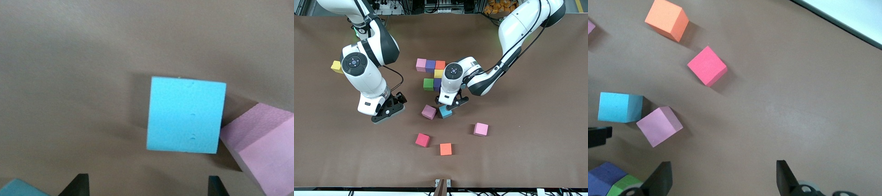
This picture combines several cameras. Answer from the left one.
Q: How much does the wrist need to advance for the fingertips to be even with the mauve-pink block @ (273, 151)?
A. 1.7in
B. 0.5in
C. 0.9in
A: B.
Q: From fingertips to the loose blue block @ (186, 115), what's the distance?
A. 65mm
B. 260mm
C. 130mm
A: A.
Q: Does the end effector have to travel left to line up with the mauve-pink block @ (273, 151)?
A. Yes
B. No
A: B.
